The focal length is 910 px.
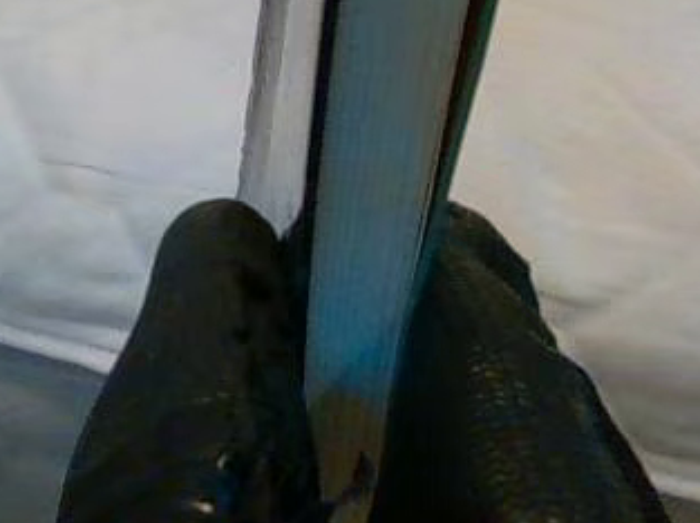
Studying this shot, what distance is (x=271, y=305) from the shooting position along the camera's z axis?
0.07 m

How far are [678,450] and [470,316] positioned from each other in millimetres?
336

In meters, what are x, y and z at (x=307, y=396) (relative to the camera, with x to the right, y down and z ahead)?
(-0.004, 0.011, 0.074)

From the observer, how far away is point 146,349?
0.07 meters

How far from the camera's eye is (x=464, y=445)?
0.07 m

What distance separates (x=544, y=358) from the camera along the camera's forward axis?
0.231 feet

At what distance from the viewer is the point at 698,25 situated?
42.9 cm

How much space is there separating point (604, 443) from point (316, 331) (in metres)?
0.02

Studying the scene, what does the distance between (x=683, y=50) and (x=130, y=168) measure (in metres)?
0.26

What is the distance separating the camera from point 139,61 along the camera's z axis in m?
0.41

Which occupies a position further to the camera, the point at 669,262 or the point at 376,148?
the point at 669,262

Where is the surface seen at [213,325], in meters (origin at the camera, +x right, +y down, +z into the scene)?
(-0.011, 0.005, 0.069)

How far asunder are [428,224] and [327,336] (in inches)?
0.47

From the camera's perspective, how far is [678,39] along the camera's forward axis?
1.390ft

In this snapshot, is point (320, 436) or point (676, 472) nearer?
point (320, 436)

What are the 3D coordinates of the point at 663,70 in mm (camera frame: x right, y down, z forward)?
(138, -86, 411)

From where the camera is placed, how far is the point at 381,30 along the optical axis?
0.200ft

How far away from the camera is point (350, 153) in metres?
0.06

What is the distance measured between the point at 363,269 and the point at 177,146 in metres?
0.33

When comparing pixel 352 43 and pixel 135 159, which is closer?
pixel 352 43

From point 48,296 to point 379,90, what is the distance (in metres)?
0.35
